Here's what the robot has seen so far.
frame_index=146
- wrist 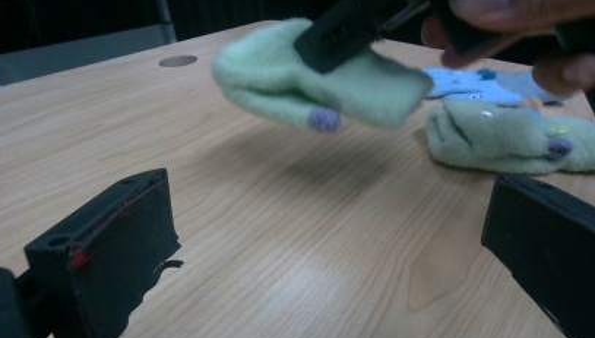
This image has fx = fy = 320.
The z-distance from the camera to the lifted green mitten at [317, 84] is 16.4 centimeters.
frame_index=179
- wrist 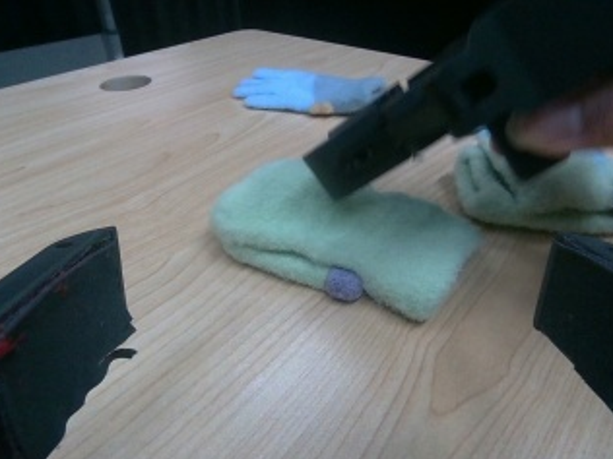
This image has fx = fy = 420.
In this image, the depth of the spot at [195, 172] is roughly 26.4 centimeters.
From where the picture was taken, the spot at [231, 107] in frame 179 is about 35.4 centimeters away.
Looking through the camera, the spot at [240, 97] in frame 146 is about 17.5 centimeters away.
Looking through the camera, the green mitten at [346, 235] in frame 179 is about 18.1 centimeters away.
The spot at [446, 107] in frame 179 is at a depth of 12.1 centimeters.
